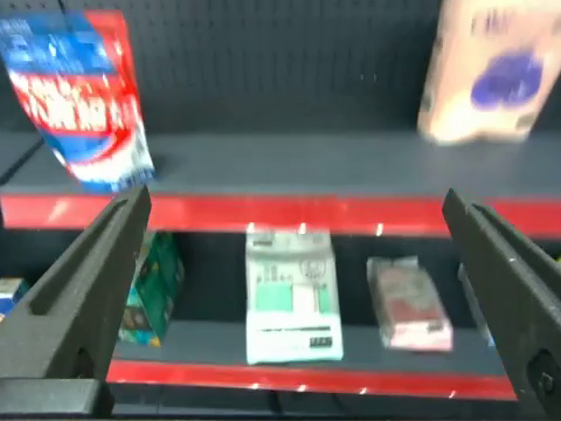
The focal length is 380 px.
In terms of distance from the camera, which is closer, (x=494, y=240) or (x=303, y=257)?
(x=494, y=240)

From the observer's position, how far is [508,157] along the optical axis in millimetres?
500

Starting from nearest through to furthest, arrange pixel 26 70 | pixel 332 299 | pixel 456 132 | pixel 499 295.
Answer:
1. pixel 499 295
2. pixel 26 70
3. pixel 456 132
4. pixel 332 299

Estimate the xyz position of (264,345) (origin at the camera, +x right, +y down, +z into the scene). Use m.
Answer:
(-0.030, 0.252, 0.713)

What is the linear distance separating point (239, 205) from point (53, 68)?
24.3 centimetres

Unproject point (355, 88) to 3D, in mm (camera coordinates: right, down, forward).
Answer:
(130, -211, 674)

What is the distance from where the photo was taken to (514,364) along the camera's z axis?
3.68 inches

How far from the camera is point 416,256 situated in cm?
89.1

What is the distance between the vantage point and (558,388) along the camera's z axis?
7.8 centimetres

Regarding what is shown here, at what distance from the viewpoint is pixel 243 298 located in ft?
2.789

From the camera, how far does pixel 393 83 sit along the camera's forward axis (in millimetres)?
668

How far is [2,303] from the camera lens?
0.794m

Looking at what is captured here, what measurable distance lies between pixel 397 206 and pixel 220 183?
0.694ft

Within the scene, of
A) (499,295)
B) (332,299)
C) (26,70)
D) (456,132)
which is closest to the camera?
(499,295)

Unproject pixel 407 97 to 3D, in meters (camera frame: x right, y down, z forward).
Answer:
(0.208, -0.186, 0.643)

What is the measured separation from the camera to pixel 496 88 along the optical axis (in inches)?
18.82

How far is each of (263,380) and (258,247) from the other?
0.846 ft

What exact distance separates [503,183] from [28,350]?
0.497 meters

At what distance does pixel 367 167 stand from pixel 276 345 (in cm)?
39.5

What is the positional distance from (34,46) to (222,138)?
0.248m

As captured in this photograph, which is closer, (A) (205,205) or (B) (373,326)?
(A) (205,205)

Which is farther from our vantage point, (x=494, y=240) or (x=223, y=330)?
(x=223, y=330)

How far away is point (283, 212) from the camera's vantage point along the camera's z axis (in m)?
0.457
